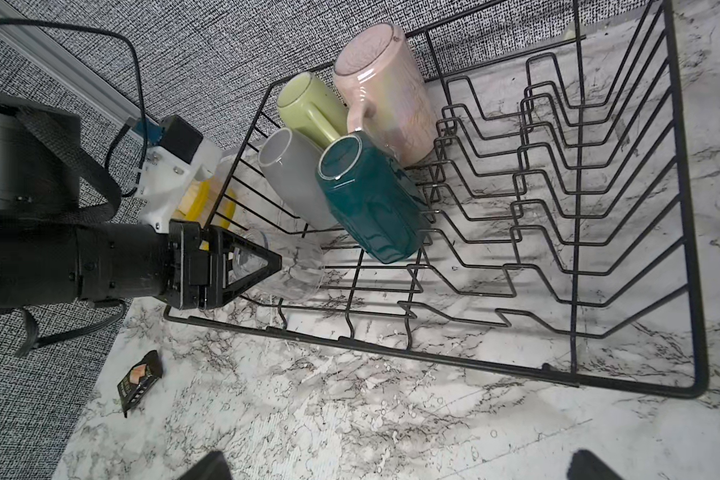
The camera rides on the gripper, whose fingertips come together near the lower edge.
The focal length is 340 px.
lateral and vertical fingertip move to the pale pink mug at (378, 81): 2.2 cm left; 10.0 cm up
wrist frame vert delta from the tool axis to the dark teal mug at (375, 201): 1.4 cm up
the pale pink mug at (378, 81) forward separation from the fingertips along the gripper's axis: 30.8 cm
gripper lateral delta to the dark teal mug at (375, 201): 2.2 cm left
